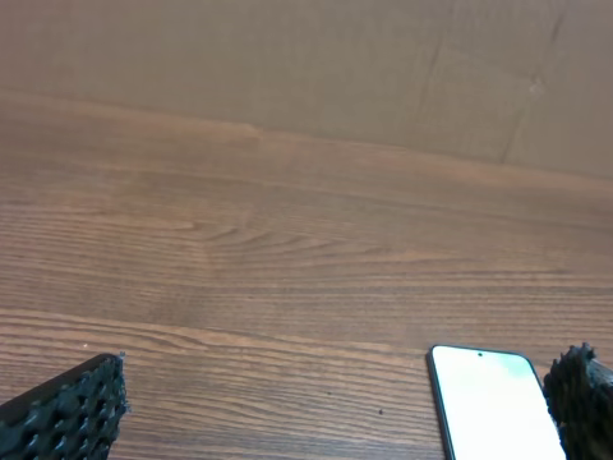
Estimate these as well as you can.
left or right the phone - right
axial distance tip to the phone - 10.6 centimetres
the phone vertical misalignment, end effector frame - down by 14.6 centimetres
